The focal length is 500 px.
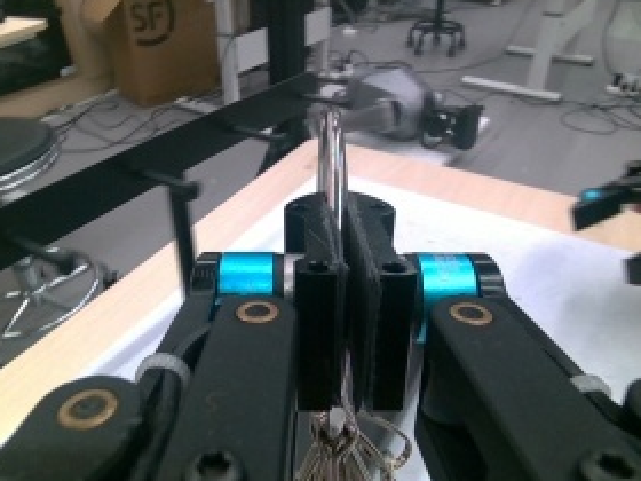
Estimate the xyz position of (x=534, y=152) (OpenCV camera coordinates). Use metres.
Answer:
(0.861, -0.357, 2.051)

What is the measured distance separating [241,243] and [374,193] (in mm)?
168

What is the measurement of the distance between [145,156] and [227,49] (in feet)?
6.476

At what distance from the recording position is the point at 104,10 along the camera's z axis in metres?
2.164

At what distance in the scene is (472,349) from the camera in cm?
6.7

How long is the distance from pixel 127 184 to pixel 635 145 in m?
2.356

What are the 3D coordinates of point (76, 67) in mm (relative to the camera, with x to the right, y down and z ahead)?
(-1213, -859, 2375)

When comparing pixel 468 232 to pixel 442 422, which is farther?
pixel 468 232

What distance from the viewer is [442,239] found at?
50.2cm

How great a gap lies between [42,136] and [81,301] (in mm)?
422

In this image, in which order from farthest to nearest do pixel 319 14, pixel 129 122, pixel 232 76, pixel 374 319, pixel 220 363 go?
1. pixel 319 14
2. pixel 129 122
3. pixel 232 76
4. pixel 374 319
5. pixel 220 363

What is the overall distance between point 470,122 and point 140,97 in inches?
61.31

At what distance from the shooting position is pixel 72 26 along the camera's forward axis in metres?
2.261

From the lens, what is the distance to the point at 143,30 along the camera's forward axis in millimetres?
2224

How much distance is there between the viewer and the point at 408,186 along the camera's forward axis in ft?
1.980

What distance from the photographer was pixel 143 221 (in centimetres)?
161.6

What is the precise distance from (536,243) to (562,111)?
219.8cm

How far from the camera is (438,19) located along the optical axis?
3.248m

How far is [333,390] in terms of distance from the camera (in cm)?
8.9

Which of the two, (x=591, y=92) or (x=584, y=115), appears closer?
(x=584, y=115)

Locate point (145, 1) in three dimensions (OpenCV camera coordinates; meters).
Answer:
(-0.792, -1.080, 2.170)

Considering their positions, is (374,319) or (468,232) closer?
(374,319)

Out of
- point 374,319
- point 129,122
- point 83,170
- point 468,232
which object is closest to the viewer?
point 374,319
